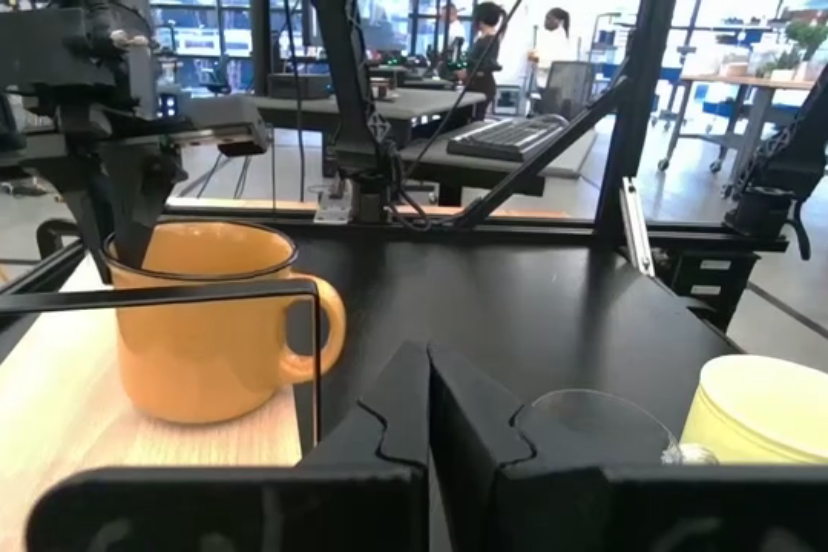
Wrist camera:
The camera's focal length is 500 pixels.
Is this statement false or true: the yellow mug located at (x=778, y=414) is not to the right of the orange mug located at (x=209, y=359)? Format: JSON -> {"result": "false"}
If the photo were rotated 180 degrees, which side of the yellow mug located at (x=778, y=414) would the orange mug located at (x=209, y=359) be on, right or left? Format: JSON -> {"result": "right"}
